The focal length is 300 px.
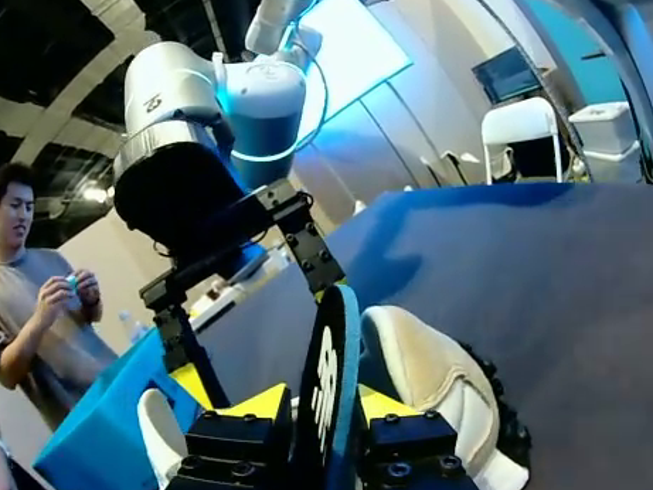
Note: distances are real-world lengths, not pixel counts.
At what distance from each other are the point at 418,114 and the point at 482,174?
0.71 meters

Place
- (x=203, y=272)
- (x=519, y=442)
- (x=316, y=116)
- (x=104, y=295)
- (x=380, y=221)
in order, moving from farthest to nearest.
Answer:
(x=104, y=295) → (x=316, y=116) → (x=380, y=221) → (x=203, y=272) → (x=519, y=442)

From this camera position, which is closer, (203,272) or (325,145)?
(203,272)

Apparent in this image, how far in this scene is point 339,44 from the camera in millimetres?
1496

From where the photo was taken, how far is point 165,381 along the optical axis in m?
0.39

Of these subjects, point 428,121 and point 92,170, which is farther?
point 92,170

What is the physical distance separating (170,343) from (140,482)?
299 millimetres

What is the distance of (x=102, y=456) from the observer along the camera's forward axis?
23.0cm

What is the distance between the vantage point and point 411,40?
1.95m

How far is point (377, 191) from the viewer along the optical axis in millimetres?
2112

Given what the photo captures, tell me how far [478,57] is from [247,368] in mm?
2846

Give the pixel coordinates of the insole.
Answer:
[333, 350]

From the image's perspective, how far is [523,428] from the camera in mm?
122

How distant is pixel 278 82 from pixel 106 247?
8.506 ft

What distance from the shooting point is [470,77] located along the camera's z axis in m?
2.04

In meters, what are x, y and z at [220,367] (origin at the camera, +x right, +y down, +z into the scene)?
(-0.207, 0.235, 0.522)

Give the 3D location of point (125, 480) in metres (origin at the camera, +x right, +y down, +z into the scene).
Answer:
(-0.277, 0.313, 0.240)

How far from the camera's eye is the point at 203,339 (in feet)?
2.66
